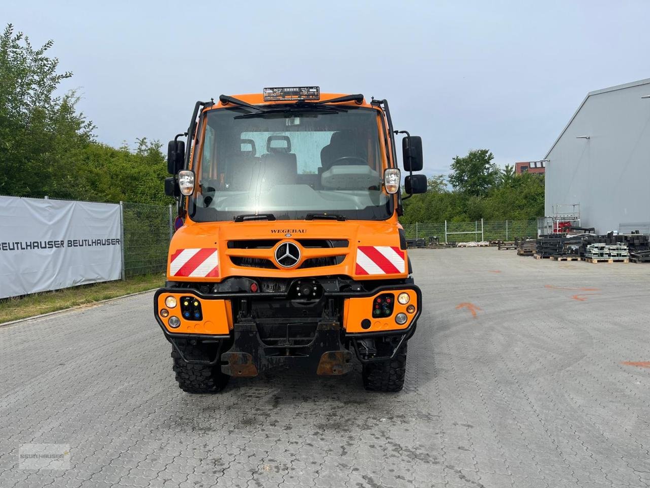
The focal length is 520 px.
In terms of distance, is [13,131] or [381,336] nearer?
[381,336]

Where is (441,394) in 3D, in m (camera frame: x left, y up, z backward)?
(-1.06, -1.37, -4.75)

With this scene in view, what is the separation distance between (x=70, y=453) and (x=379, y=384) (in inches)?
97.7

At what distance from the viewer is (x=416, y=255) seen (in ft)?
103

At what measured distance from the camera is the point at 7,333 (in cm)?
784

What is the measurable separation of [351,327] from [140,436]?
1.74 metres

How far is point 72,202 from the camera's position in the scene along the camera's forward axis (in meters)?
12.2

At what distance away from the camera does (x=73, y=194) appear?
58.4 ft

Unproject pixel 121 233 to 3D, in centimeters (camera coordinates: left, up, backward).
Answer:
(553, 29, -1413)

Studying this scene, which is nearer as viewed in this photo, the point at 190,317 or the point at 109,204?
the point at 190,317

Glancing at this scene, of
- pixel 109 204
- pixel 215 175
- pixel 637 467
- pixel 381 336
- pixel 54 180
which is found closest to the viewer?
pixel 637 467

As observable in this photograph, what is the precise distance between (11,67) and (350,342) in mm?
15973

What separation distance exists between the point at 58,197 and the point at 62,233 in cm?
629

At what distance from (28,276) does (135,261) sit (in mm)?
4193

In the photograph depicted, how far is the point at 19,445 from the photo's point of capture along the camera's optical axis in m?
3.71

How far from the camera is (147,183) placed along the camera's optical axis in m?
32.8

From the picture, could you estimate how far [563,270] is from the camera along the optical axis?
18.2 m

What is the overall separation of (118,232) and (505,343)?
1082 centimetres

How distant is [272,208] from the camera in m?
4.63

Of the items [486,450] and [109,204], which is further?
[109,204]

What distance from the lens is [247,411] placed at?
4324 mm

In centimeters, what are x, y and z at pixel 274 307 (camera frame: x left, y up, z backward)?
(39, -49, -404)

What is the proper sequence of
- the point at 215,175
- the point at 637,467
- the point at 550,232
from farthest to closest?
the point at 550,232, the point at 215,175, the point at 637,467
